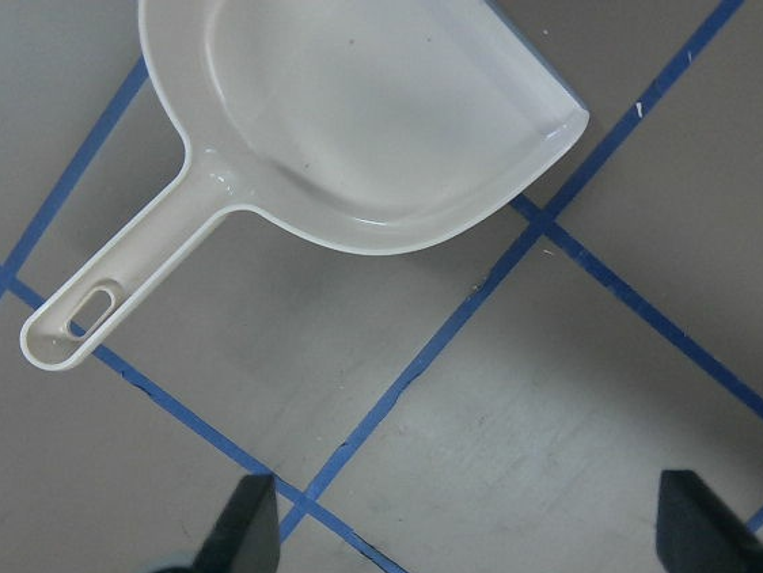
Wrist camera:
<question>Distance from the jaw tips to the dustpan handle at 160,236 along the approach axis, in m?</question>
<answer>Still 0.171 m.</answer>
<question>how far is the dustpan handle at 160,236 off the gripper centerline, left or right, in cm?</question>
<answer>Roughly 14.6 cm left for the dustpan handle at 160,236.</answer>
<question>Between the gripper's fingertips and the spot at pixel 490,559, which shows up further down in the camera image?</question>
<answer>The spot at pixel 490,559 is further down in the camera image.</answer>
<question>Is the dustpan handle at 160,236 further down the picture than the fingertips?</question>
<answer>No.</answer>
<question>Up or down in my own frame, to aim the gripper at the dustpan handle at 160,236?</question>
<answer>In the gripper's own frame, pointing straight at the dustpan handle at 160,236 requires the gripper to move up.</answer>
